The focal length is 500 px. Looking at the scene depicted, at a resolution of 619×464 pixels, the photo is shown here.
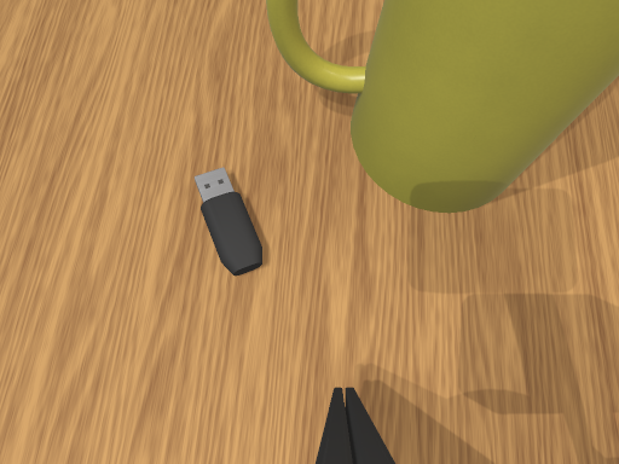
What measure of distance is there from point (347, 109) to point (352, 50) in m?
0.03

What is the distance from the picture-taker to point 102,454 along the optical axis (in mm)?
158

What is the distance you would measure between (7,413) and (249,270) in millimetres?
89

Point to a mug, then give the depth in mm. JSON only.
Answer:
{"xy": [463, 88], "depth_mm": 137}

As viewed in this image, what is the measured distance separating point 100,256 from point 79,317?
0.02 metres

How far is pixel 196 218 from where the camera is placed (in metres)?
0.19

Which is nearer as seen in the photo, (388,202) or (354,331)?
(354,331)

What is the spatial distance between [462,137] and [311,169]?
0.222 ft

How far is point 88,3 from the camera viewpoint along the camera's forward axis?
0.737 ft

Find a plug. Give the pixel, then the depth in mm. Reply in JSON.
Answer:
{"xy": [229, 222], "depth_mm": 181}

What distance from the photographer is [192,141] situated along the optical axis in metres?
0.20

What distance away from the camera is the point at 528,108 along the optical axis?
0.14 meters

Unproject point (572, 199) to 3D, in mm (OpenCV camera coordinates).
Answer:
(109, -13, 209)

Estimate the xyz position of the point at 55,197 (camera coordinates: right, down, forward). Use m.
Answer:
(-0.095, -0.013, 0.189)

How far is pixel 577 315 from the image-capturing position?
0.19m

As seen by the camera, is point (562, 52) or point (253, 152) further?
point (253, 152)

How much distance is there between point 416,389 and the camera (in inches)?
6.87

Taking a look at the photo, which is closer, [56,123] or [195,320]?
[195,320]

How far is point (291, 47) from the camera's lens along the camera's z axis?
171mm
